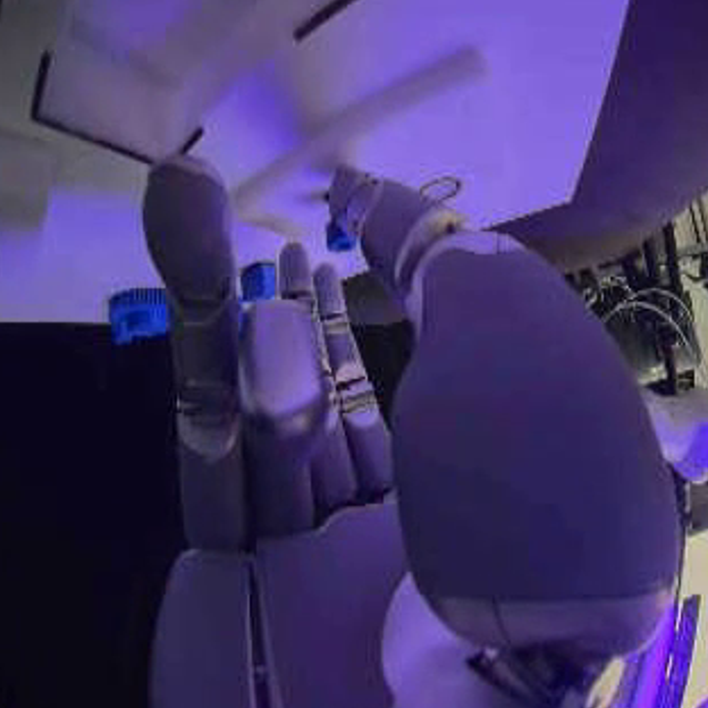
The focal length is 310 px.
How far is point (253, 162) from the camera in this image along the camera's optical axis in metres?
0.107

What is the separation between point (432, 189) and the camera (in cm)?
13.8

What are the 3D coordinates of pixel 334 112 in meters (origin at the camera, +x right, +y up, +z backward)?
(-0.009, 0.063, -0.090)

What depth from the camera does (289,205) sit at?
0.130m

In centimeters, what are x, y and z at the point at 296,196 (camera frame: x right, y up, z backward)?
(-2.6, 5.3, -12.5)

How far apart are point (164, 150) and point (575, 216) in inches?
11.89

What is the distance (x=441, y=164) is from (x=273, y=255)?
0.108 meters

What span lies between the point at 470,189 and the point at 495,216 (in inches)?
2.34

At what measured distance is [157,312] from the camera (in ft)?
0.694

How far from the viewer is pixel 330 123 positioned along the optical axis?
0.308 feet

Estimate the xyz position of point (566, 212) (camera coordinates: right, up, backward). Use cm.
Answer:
(17.7, 9.5, -20.8)

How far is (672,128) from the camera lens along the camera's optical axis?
0.302ft

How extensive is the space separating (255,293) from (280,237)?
0.037 meters

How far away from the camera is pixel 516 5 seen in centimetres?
5.4

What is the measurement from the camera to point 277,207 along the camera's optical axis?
13.0 centimetres

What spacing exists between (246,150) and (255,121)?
0.046 ft

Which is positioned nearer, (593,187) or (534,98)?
(534,98)

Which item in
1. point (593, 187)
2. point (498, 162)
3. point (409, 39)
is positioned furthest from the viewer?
point (593, 187)

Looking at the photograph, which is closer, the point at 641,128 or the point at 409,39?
the point at 409,39

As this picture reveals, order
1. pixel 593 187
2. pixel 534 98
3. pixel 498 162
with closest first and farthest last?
pixel 534 98, pixel 498 162, pixel 593 187

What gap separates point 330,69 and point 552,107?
3.62 inches

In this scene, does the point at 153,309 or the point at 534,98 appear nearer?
the point at 534,98

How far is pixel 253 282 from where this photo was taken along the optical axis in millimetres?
186
